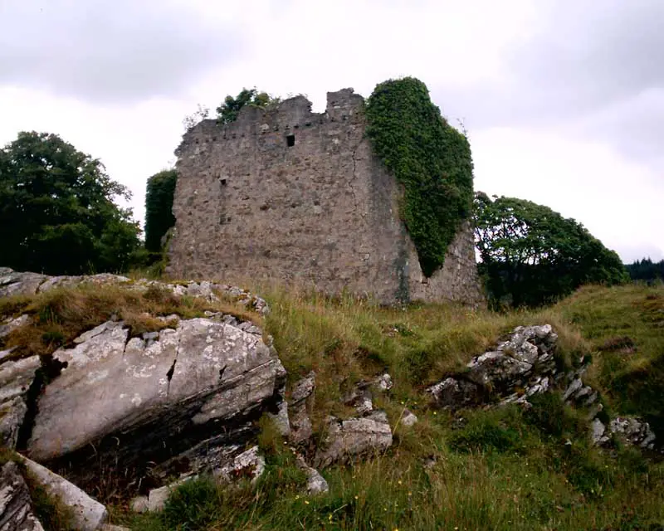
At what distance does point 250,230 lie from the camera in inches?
608

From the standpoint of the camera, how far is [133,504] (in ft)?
16.4

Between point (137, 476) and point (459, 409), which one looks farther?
point (459, 409)

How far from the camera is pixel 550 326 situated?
9.59 meters

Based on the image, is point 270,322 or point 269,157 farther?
point 269,157

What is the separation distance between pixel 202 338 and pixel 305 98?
1075 cm

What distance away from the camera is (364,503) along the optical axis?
209 inches

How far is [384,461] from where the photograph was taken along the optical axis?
6.45 m

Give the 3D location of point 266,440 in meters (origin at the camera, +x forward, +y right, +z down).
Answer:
(5.89, -0.70, 1.86)

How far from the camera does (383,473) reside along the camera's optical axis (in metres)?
6.16

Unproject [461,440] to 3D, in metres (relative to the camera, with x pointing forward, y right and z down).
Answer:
(7.59, 1.78, 2.40)

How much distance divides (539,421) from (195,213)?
11.4m

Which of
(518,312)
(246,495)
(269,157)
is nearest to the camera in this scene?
(246,495)

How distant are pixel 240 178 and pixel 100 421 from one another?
11.3 metres

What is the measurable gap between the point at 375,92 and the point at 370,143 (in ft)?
4.90

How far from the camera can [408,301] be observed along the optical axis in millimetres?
13406

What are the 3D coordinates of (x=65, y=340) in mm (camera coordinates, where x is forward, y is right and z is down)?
(5824, -2802, 789)

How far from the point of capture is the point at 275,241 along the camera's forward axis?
1504cm

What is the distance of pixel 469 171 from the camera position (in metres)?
16.6

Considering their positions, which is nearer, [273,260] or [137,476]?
[137,476]

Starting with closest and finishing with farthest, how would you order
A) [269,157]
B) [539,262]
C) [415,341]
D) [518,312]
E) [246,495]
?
[246,495], [415,341], [518,312], [269,157], [539,262]

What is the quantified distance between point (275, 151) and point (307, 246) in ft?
9.73

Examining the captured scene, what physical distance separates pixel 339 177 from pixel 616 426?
865 cm
